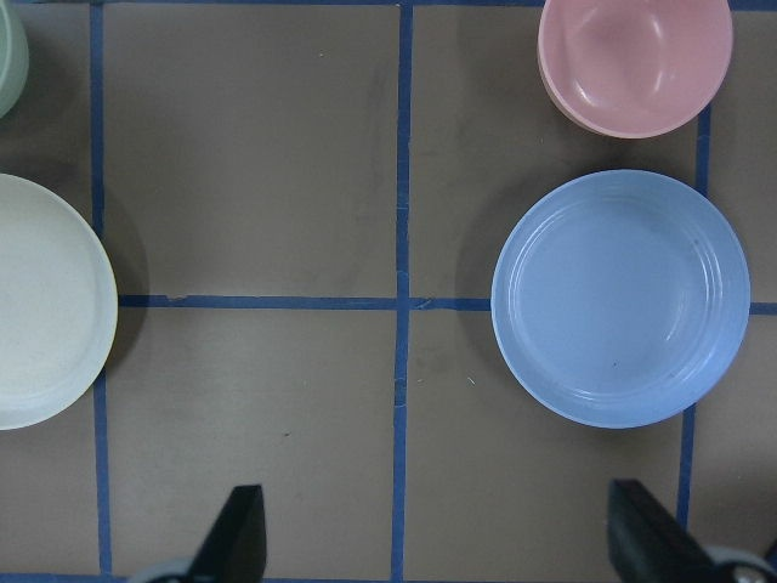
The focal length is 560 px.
Reading the photo right to left like a line of Arabic text, do you come to the pink plate at (633, 67) before or after the photo's centre? before
Measuring sideways from the pink plate at (633, 67), which edge of the frame, right or left, could a ruler reach only in the longest distance? left
